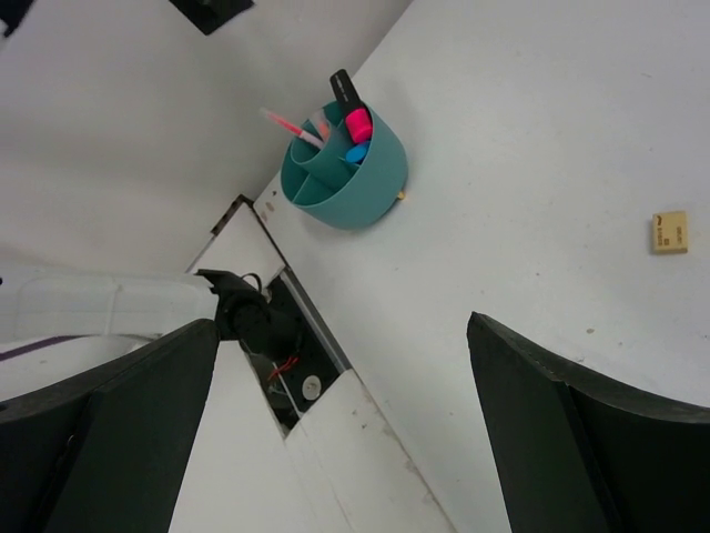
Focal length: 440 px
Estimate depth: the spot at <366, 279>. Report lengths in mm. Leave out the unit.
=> 545
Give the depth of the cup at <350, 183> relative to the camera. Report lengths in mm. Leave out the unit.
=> 479
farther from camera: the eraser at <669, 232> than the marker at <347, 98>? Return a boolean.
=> false
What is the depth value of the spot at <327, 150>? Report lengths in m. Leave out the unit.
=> 0.494
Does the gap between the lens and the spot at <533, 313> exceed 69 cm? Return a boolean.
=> false
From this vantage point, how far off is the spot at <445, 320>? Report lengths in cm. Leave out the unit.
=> 46.1
